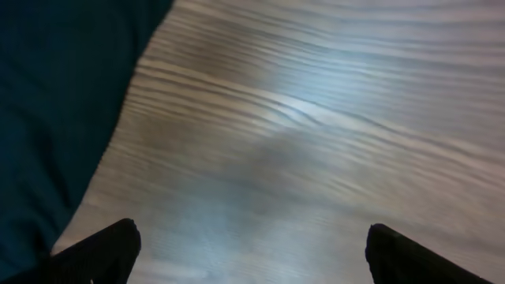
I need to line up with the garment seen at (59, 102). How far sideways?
Left: 13.6 cm
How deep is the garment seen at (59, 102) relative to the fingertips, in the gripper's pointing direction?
10.2 cm
